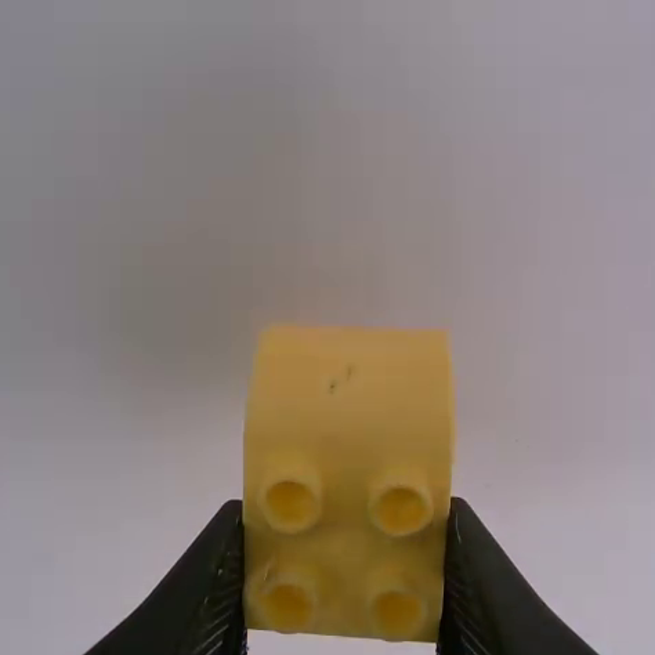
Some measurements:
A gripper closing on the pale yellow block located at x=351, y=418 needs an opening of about 3.2 cm.
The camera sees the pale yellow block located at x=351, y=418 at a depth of 8.4 cm.
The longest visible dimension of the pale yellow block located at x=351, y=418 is 5.0 cm.
